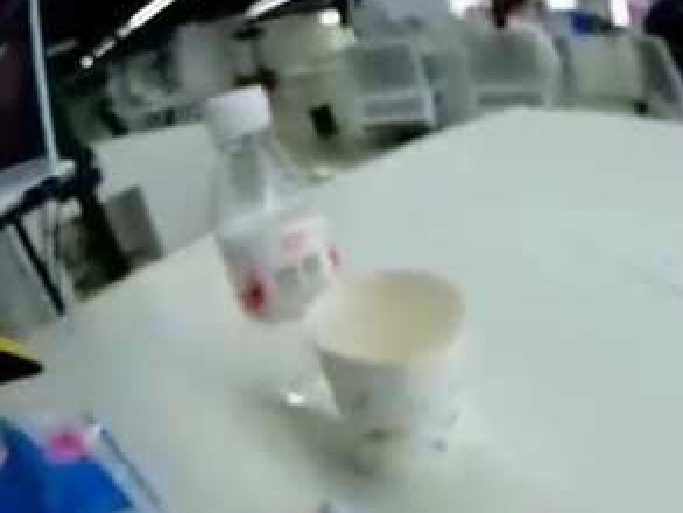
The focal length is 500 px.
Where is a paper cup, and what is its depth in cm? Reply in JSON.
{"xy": [388, 332], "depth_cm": 19.9}
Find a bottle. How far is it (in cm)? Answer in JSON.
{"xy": [273, 239], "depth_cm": 23.2}
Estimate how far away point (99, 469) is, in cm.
26.9
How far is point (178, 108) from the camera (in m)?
4.922
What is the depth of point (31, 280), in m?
1.519
